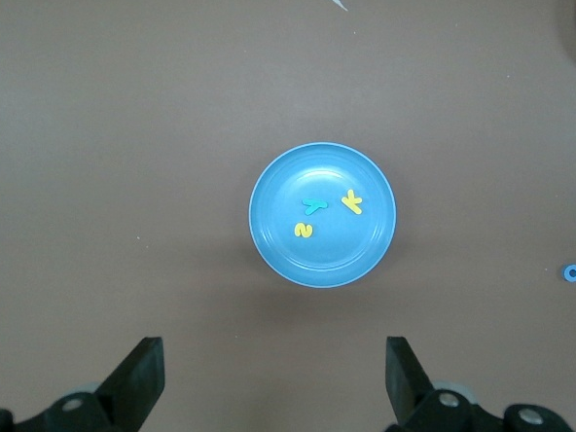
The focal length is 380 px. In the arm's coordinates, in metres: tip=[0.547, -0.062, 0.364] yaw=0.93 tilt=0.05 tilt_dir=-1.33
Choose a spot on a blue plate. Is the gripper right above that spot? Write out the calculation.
Blue plate: at (321, 205)
Where the gripper would land: (301, 213)
Error right in the image: about 0.027 m
Error up in the image: about 0.010 m
Image right, in the arm's axes = (cos(yaw), sin(yaw)) = (cos(0.93), sin(0.93)) = (0.598, 0.802)
Image up, in the arm's axes = (-sin(yaw), cos(yaw)) = (-0.802, 0.598)
Move = error right * image right + error up * image up = 0.027 * (0.598, 0.802) + 0.010 * (-0.802, 0.598) = (0.008, 0.028) m
New position = tip + move = (0.547, -0.062) + (0.008, 0.028) = (0.555, -0.034) m
Distance to move = sqrt(0.008^2 + 0.028^2) = 0.029 m
Lined up (within 0.02 m)? 0.029 >= 0.02, so no
